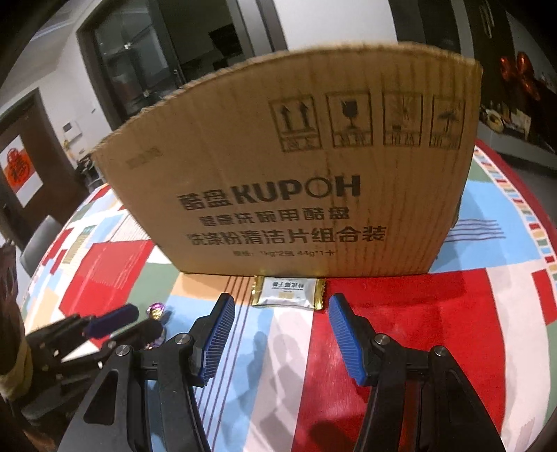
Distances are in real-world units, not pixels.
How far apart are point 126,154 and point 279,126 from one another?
9.1 cm

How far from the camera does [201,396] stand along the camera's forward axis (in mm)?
118

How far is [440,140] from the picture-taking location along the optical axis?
6.4cm

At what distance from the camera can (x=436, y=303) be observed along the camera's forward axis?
123 millimetres

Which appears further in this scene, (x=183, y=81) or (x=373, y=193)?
(x=183, y=81)

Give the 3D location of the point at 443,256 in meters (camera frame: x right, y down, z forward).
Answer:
(0.139, 0.014, 0.146)

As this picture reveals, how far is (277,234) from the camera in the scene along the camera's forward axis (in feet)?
0.424

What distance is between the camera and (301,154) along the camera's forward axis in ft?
0.280

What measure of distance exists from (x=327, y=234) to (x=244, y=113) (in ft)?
0.257

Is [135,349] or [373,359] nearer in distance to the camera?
[373,359]

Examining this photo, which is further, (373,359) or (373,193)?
(373,193)

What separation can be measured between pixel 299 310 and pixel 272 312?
21 mm

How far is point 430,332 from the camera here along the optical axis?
0.112m

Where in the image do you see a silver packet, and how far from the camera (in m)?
(289, 291), 0.163 m

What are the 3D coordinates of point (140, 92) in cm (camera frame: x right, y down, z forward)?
(-108.6, -113.6, 108.6)

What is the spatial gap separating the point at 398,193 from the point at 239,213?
85mm

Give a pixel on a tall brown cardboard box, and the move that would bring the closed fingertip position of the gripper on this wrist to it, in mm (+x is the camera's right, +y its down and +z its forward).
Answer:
[296, 167], offset (5, -68, -39)

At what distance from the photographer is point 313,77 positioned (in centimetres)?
5.9

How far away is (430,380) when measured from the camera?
0.175ft
